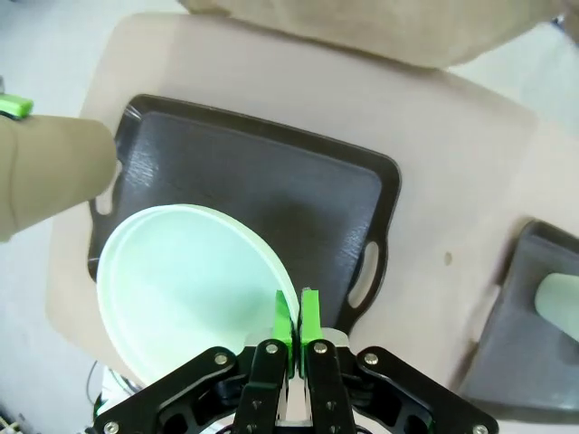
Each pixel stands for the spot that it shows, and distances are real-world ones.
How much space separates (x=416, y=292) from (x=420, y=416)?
0.337 m

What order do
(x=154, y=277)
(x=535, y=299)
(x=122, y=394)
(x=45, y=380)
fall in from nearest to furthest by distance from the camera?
(x=154, y=277)
(x=535, y=299)
(x=122, y=394)
(x=45, y=380)

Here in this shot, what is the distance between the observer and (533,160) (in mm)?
364

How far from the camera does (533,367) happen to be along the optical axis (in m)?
0.369

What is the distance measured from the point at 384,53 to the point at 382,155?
14.0 cm

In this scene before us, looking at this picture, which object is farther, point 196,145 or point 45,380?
point 45,380

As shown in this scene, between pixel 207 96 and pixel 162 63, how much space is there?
0.339ft

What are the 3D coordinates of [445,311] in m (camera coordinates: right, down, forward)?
(0.199, 0.115, 0.390)

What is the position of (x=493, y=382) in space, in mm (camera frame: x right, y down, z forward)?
(293, 232, 379)

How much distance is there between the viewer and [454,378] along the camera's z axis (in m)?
0.391

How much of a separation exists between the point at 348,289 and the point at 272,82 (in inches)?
11.27

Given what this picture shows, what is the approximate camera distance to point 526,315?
37.0 cm

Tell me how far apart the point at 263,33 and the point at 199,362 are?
0.438m

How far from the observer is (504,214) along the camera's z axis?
374mm

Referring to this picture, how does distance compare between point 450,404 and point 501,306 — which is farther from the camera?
point 501,306

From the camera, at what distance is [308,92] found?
402mm

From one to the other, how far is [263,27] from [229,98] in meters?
0.117

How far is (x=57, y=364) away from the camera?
1.233m

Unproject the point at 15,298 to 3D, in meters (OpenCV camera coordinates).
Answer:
(-1.472, 0.397, 1.256)

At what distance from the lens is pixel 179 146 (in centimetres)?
42.3

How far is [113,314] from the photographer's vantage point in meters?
0.155

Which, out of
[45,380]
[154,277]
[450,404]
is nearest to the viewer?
[450,404]

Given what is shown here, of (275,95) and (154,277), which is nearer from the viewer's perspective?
(154,277)
